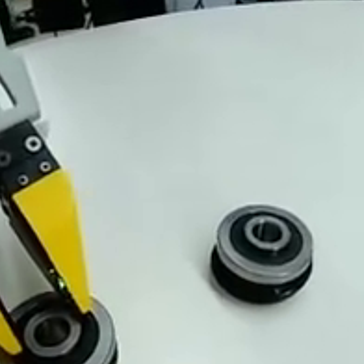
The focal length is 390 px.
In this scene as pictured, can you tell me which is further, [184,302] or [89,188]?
[89,188]

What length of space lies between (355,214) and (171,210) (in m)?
0.101

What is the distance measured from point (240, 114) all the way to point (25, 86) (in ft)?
0.613

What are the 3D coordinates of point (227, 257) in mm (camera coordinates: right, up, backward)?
(19, -29, -153)

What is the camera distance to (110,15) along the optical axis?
2547 millimetres

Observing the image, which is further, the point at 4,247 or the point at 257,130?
the point at 257,130

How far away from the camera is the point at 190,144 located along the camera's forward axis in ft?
0.836

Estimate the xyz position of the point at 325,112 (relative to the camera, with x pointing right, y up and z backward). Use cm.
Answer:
(11.7, 5.5, -29.6)

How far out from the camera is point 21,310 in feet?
0.409

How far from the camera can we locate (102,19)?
8.580 ft

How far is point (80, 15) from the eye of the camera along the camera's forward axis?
10.510 feet

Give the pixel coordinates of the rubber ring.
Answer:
(91,355)

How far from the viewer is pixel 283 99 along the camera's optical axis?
12.29 inches

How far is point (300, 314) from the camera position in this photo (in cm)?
14.9

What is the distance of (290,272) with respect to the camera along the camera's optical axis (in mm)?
146

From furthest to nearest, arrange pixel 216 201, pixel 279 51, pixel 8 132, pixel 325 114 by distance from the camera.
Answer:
pixel 279 51 → pixel 325 114 → pixel 216 201 → pixel 8 132

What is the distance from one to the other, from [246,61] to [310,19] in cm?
26.8

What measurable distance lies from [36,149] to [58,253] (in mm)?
36
